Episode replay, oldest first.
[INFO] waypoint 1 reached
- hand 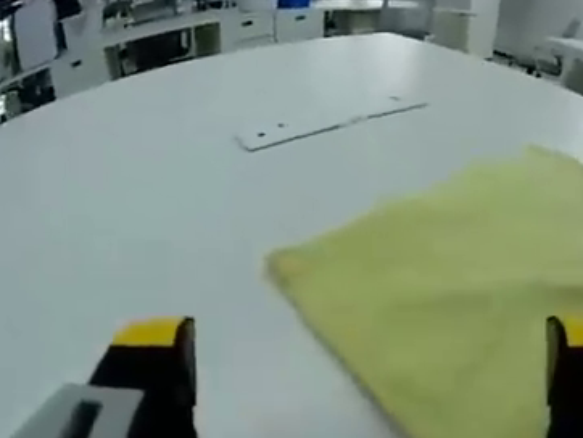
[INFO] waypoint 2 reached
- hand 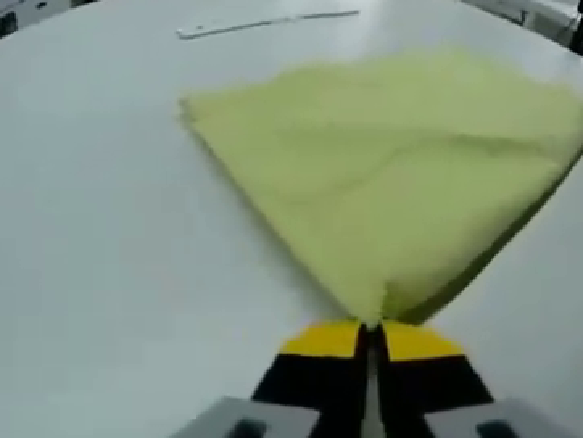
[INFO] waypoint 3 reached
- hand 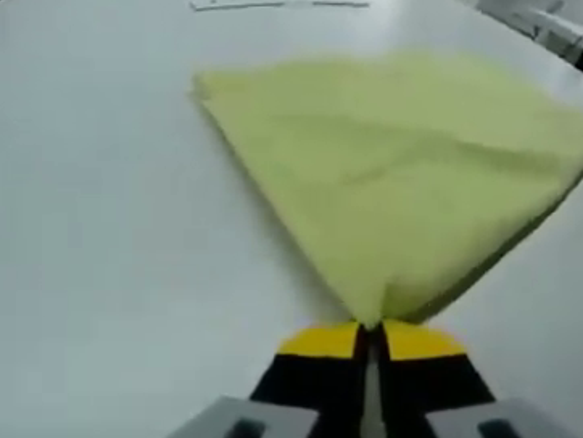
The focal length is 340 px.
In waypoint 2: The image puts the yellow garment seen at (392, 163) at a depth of 0.197 meters.
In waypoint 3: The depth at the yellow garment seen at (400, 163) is 0.189 meters.
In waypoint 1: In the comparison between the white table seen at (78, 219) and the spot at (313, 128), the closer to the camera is the white table seen at (78, 219).
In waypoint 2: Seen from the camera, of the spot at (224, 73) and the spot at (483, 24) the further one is the spot at (483, 24).
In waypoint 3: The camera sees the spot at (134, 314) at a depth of 0.131 meters.
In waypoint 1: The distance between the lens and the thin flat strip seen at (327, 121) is 0.450 meters.
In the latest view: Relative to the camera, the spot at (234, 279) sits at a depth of 0.148 meters.
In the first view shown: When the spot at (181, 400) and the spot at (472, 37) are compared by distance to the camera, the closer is the spot at (181, 400).
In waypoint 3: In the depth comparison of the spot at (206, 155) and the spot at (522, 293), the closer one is the spot at (522, 293).
